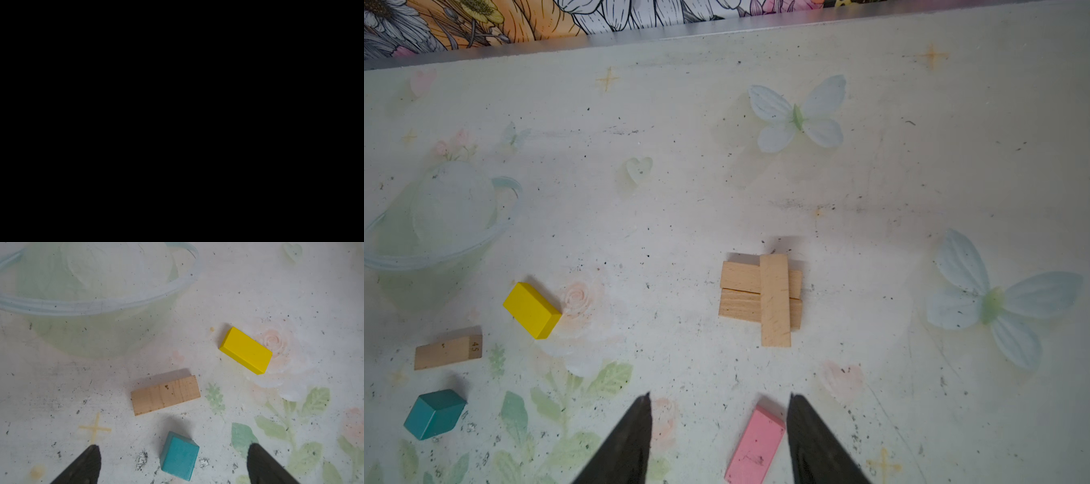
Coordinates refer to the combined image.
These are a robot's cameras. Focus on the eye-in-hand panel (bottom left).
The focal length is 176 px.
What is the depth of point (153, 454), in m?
0.194
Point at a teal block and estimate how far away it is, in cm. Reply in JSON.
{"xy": [179, 459], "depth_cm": 16.9}
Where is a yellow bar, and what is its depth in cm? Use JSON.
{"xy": [245, 350], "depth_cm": 21.9}
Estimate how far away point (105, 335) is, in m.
0.212
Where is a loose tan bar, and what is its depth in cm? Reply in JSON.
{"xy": [165, 395], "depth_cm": 19.4}
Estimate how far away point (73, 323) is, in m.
0.209
